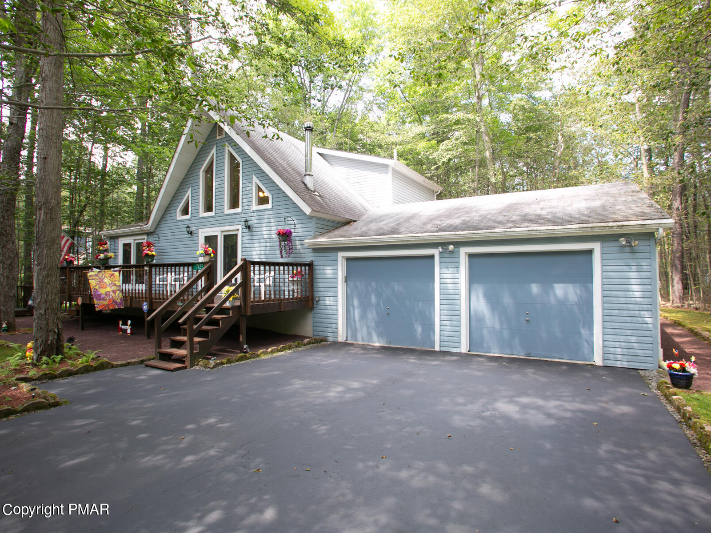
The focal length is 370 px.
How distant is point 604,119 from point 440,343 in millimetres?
14923

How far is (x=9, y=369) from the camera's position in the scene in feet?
19.7

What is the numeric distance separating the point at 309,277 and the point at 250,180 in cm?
350

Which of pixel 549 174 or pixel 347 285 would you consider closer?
pixel 347 285

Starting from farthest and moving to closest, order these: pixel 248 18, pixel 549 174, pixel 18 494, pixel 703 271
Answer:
pixel 549 174 → pixel 703 271 → pixel 248 18 → pixel 18 494

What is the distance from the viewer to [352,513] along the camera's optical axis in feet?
8.27

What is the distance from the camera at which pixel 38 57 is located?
709 centimetres

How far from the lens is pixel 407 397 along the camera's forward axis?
494 centimetres

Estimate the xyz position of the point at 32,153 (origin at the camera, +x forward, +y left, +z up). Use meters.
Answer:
(13.70, 12.06, 4.22)

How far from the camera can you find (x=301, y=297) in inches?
367

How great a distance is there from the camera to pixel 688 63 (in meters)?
6.78

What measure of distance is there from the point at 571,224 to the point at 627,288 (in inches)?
55.3

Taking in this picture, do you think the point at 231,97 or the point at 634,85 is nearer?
the point at 231,97

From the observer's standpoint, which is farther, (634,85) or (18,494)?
(634,85)

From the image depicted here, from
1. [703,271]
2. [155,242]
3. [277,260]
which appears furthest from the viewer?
[703,271]

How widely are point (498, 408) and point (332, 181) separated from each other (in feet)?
32.1

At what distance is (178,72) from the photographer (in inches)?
236

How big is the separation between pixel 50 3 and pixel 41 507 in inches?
237

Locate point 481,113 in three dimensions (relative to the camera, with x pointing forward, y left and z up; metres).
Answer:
(18.06, -6.14, 7.44)

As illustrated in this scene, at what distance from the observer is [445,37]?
18.3ft

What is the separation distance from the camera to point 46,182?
20.9 feet

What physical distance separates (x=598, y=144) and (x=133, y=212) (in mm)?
25764

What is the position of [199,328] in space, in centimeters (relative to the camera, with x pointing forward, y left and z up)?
(687, 291, -115)
